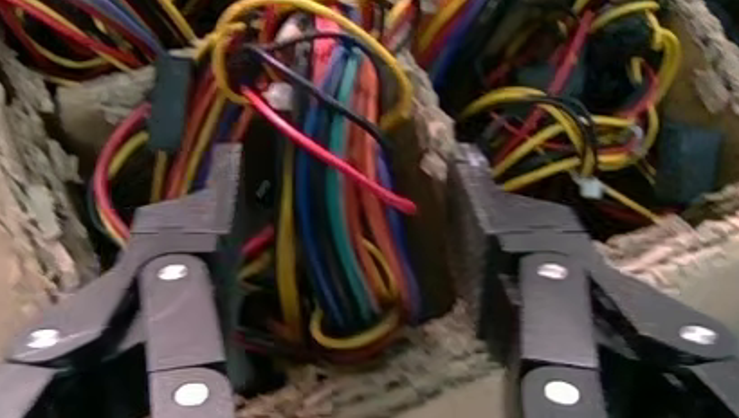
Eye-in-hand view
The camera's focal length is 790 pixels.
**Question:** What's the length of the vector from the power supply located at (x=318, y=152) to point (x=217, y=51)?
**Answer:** Approx. 34 millimeters

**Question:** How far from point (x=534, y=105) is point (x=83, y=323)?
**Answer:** Approx. 142 millimeters

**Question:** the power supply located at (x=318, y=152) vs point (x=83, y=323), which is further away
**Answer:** The power supply located at (x=318, y=152)

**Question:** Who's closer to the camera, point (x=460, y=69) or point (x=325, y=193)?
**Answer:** Point (x=325, y=193)

